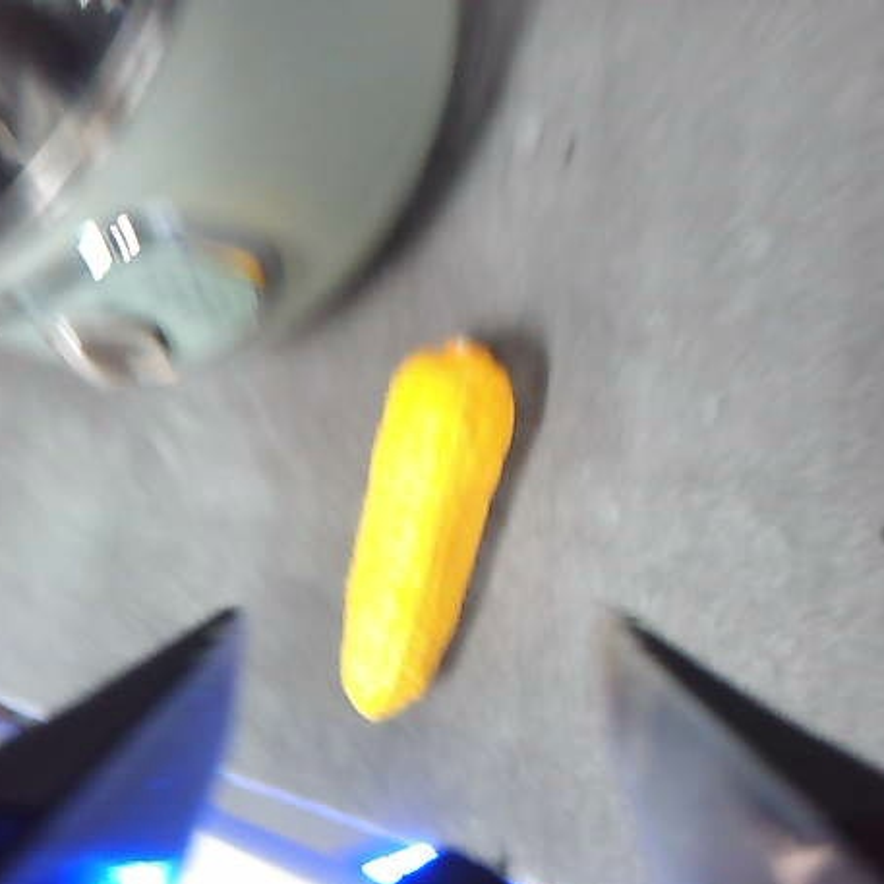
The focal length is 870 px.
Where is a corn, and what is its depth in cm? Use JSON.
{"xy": [447, 420], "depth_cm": 28.4}
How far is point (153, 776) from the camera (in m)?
0.088
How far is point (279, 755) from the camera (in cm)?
35.4
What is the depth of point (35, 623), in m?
0.445
